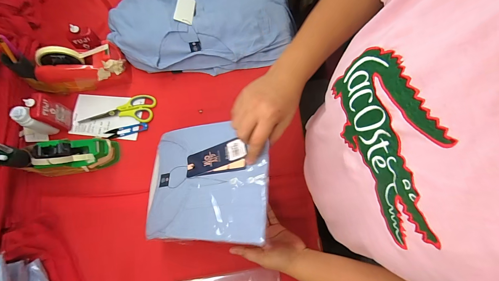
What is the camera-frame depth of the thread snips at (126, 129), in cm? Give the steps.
Opposite edges: (105, 137), (148, 127)
Real span across the line of sight ≈ 10.9 cm
Span in pixels = √((148 − 105)² + (137 − 127)²) = 44 px
Focal length ≈ 240 px
Distance from the camera = focal length × real span / span in pixels = 240 × 10.9 / 44 = 59.5 cm
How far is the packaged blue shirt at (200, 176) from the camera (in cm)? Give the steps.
Opposite edges: (216, 122), (215, 242)
Real span across the line of sight ≈ 21.4 cm
Span in pixels = √((216 − 215)² + (242 − 122)²) = 120 px
Distance from the camera = focal length × real span / span in pixels = 240 × 21.4 / 120 = 42.8 cm
